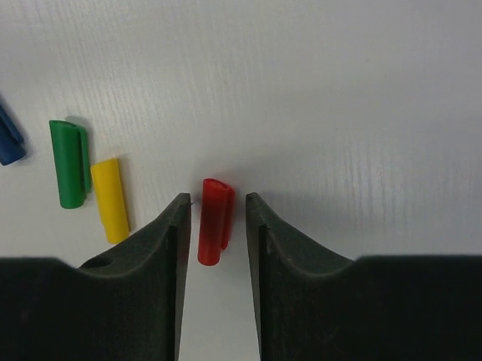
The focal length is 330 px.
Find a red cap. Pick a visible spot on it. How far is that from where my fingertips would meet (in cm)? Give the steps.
Where the fingertips would meet: pixel (217, 199), depth ≈ 15.0 cm
Red cap: pixel (213, 226), depth ≈ 15.1 cm
Forward = object depth - fingertip depth = 15.1 - 15.0 = 0.1 cm
Right of the fingertips ≈ -0.2 cm
Down from the fingertips ≈ 1.2 cm
Total distance = sqrt(forward^2 + right^2 + down^2) = sqrt(0.1^2 + (-0.2)^2 + 1.2^2) = 1.2 cm
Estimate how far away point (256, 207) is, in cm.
12.0
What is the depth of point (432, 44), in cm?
12.7
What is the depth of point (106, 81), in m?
0.146
